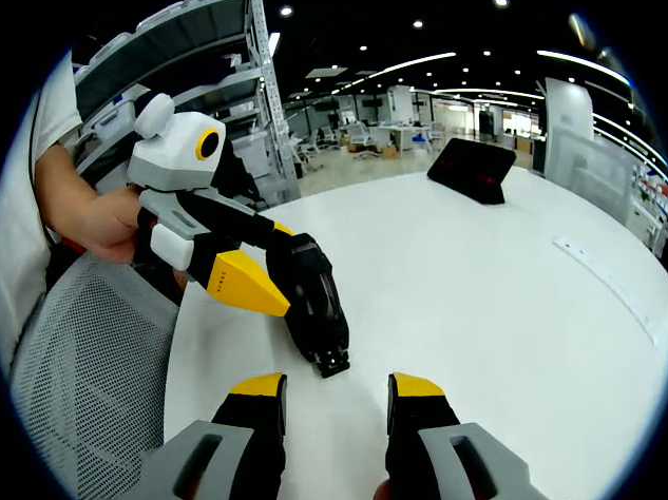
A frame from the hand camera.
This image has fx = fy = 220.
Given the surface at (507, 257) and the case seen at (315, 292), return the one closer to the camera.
The case seen at (315, 292).

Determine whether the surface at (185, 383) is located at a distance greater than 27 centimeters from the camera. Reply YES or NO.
NO.

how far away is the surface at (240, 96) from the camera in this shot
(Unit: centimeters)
Around 96.4 centimeters.

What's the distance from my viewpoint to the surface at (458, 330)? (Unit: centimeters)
Around 16.8 centimeters.

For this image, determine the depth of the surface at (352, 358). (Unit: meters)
Around 0.168 meters.

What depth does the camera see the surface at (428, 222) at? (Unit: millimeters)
Around 336 millimeters.

